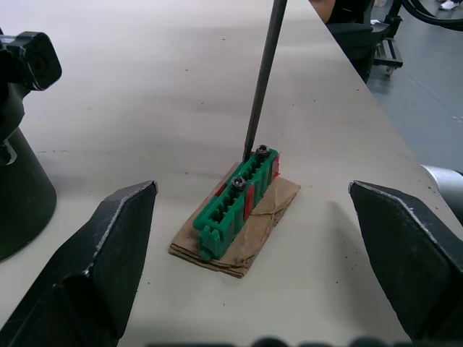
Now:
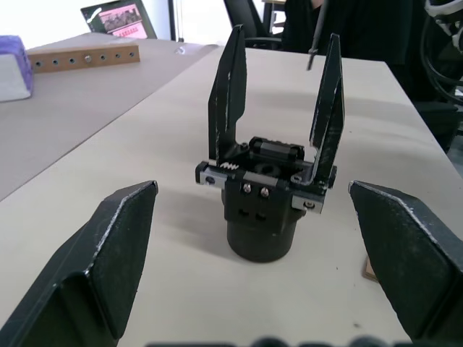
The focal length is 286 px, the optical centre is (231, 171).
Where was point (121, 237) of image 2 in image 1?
on the gripper
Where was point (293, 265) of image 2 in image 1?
[26, 262]
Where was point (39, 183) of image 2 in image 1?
out of view
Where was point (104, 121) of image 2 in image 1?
out of view
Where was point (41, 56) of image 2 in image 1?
out of view
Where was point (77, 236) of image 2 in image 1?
on the gripper
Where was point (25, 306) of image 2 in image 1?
on the gripper
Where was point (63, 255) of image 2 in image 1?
on the gripper
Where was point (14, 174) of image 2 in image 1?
out of view
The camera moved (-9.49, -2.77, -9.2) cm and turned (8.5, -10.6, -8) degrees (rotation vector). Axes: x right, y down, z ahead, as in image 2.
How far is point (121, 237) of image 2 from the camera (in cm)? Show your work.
Same point in image 1: it moves with the camera, so can't triangulate
Depth ≈ 7.1 cm
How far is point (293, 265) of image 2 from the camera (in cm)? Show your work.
Same point in image 1: (26, 262)
Lens distortion: small
With the camera's turn undone = (26, 262) rotated by (-8.5, 10.6, 8) degrees = (77, 273)
Disparity in x = 77 − 293 = -216 px
Pixels from centre = 77 − 231 = -154 px
Depth = (focal length × move right − pixels from centre × move ahead) ÷ disparity = (286 × (-9.49) − (-154) × (-9.2)) ÷ (-216) = (-2714.14 − 1416.8) ÷ (-216) = -4130.94 ÷ (-216) = 19.1 cm
